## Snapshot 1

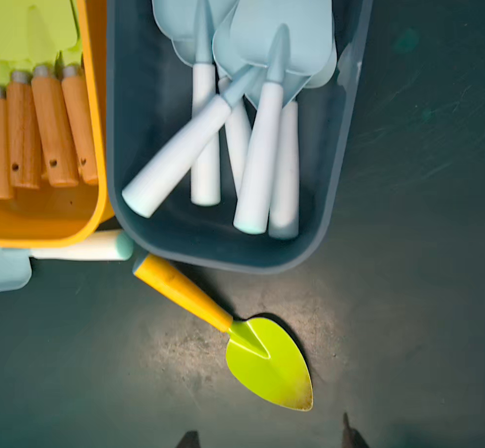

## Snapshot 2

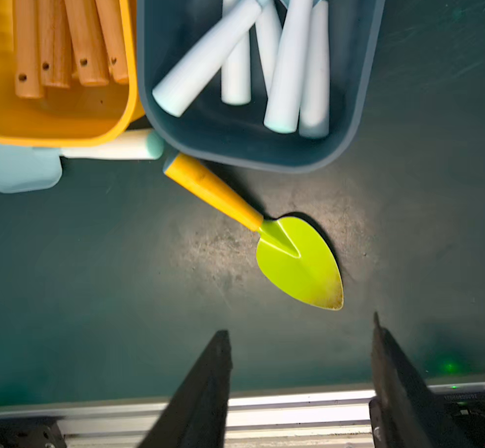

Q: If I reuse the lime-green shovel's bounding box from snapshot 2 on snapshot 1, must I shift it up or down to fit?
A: down
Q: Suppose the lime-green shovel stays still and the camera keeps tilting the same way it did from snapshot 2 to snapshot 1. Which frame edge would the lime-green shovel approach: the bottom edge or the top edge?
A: the bottom edge
